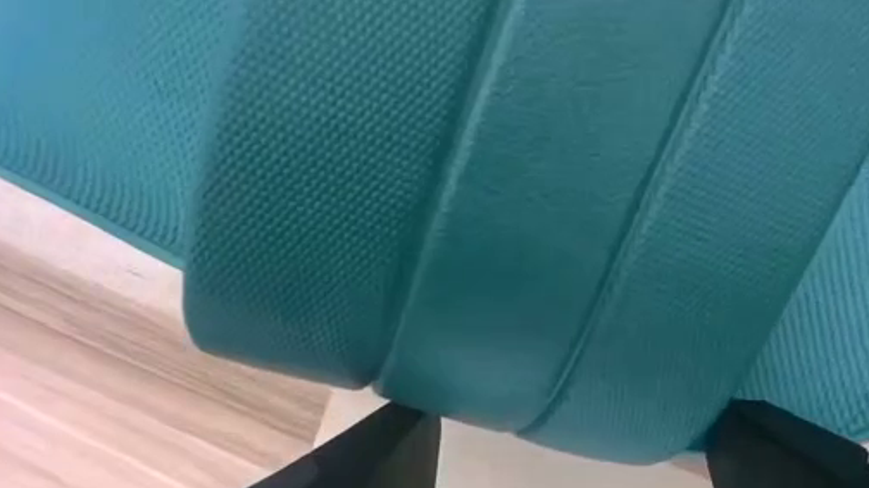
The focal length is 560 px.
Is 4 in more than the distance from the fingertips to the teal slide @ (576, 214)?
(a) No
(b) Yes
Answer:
b
